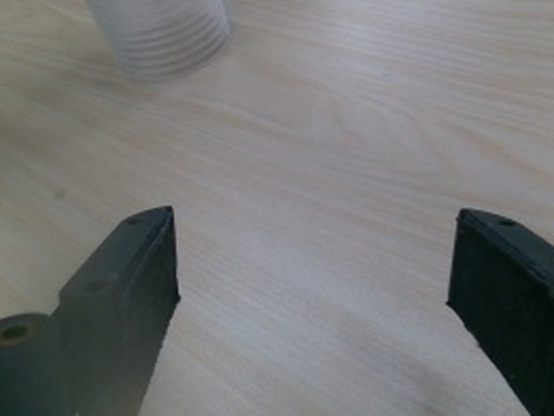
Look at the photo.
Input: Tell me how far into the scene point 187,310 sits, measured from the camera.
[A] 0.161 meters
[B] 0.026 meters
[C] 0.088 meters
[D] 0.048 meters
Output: [A] 0.161 meters
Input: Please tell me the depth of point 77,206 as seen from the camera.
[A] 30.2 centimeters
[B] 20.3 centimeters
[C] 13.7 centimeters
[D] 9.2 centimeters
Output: [B] 20.3 centimeters
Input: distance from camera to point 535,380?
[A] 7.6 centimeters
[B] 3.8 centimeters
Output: [A] 7.6 centimeters
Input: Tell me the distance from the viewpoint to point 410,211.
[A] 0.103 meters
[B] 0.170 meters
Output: [B] 0.170 meters
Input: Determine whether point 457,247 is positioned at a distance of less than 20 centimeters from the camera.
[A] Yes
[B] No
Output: [A] Yes
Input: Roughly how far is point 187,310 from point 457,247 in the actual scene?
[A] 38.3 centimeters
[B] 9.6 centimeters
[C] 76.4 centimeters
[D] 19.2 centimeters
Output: [B] 9.6 centimeters
